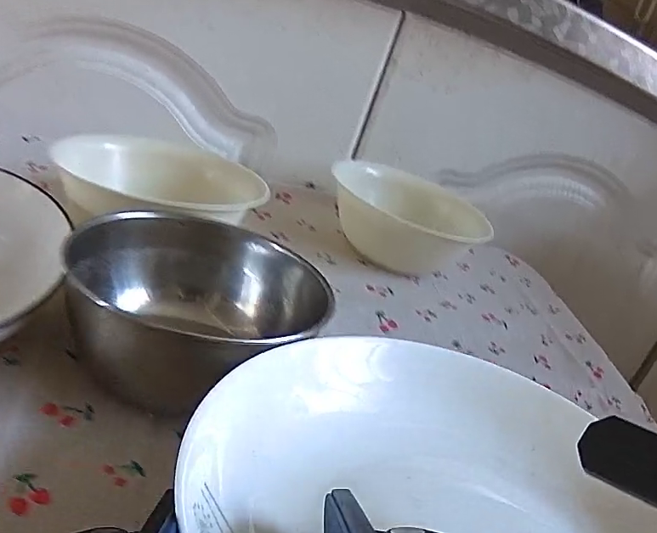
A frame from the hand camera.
Can you tell if the steel bowl at [198, 300] is more than 200 mm away from the camera?
(A) No (B) Yes

B

Can you tell if the surface at [58, 78] is more than 600 mm away from the camera?
(A) Yes (B) No

B

Can you tell if the surface at [322, 241] is more than 900 mm away from the camera?
(A) No (B) Yes

A

